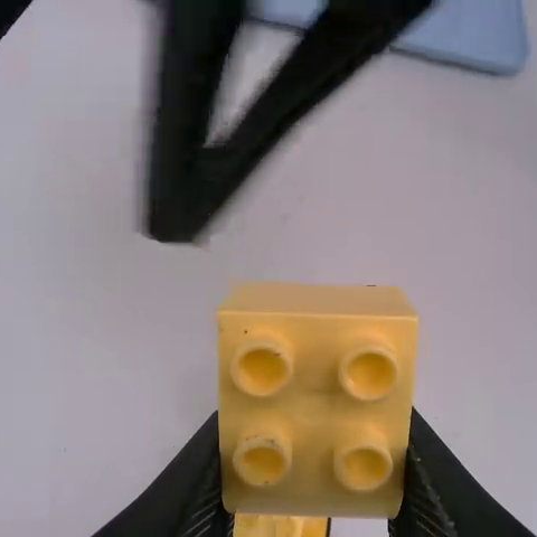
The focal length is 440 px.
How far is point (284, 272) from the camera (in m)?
0.291
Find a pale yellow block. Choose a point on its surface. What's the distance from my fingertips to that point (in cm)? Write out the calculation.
Where the fingertips would meet: at (311, 431), depth ~ 9.5 cm
Pale yellow block: at (318, 357), depth ~ 7.6 cm
Forward = object depth - fingertip depth = 7.6 - 9.5 = -1.9 cm
Right of the fingertips ~ 0.1 cm
Down from the fingertips ~ -2.0 cm
Straight-line distance = sqrt(forward**2 + right**2 + down**2) = sqrt((-1.9)**2 + 0.1**2 + (-2.0)**2) = 2.8 cm
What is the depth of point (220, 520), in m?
0.078
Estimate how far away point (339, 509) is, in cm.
8.0
